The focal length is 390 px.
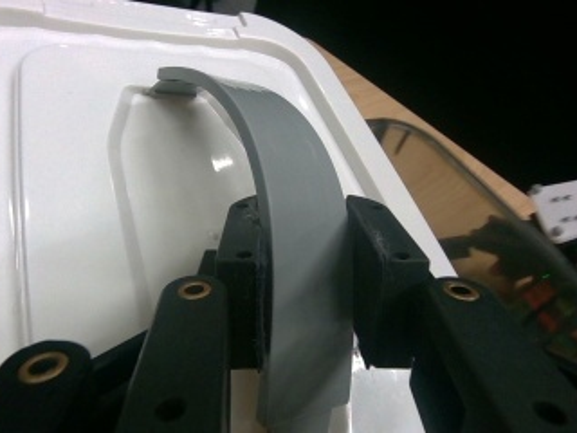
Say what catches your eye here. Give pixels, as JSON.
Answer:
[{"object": "white lid", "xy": [22, 235]}]

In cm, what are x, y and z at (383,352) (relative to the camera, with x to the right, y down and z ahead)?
(1.8, 2.6, 7.6)

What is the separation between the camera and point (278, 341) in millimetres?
76

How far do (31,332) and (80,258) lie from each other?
0.074ft

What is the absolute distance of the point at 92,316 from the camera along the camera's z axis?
0.10m

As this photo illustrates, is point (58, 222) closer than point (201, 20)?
Yes

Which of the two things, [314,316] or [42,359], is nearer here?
[42,359]

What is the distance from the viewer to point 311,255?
0.268 feet

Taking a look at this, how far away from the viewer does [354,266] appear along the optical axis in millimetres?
86

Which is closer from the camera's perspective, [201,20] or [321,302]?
[321,302]

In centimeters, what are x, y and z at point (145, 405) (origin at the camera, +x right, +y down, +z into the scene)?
(-1.7, 2.3, 4.6)

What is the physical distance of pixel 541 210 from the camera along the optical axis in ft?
0.93

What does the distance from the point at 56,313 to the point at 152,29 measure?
0.492 ft

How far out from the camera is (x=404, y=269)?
0.237ft

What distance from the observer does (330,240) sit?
0.282ft

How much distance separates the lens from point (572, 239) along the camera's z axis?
10.88 inches
